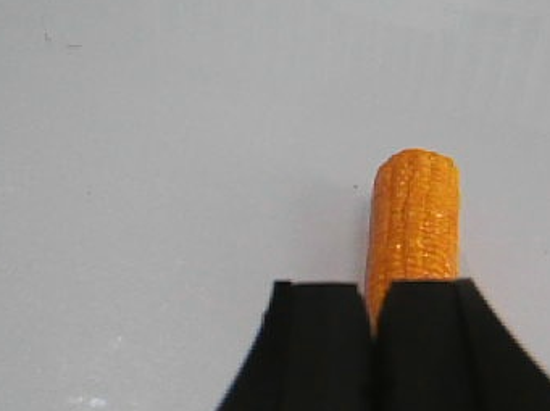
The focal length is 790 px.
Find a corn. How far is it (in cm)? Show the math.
Position in the image: (415, 216)
Opposite edges: (370, 237), (457, 239)
Apparent size = sqrt((457 - 370)^2 + (239 - 237)^2) = 87 px
Actual size: about 3.9 cm
Distance from the camera = focal length * actual size / apparent size = 790 * 3.9 / 87 = 35.4 cm
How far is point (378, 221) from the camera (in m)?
0.37
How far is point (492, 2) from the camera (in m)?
0.75
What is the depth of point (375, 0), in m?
0.71
